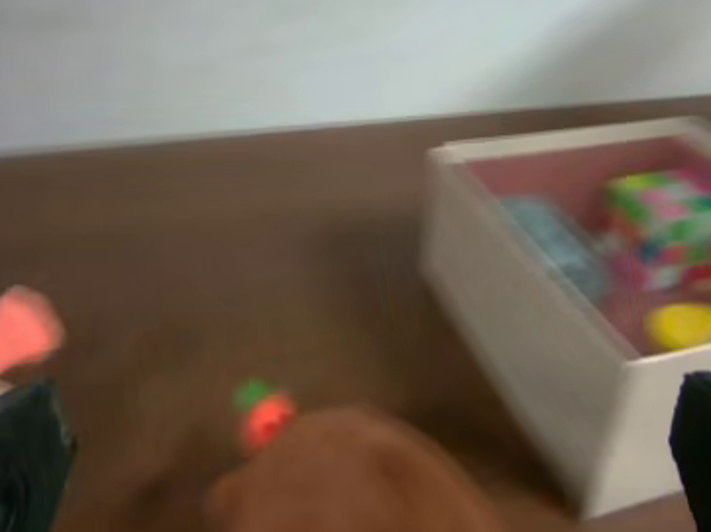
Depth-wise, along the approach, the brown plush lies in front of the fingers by 6 cm.
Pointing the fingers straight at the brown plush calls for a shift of 1 cm to the left and 9 cm down.
